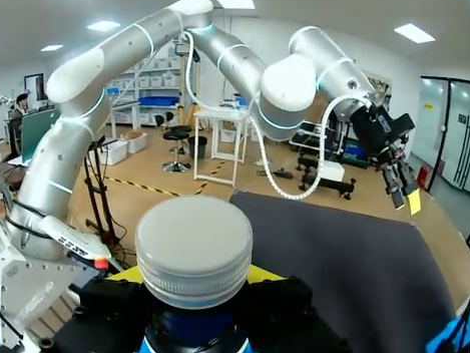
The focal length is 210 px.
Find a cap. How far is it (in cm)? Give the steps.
Location: (192, 239)
Edge pixels: (137, 252), (251, 252)
Span in the image = 251 - 137 = 114 px
Physical span ~ 4.0 cm
Distance from the camera = focal length * physical span / span in the image = 210 * 4.0 / 114 = 7.4 cm
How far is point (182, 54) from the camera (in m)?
3.312
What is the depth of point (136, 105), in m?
3.403
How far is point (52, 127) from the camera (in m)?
0.372
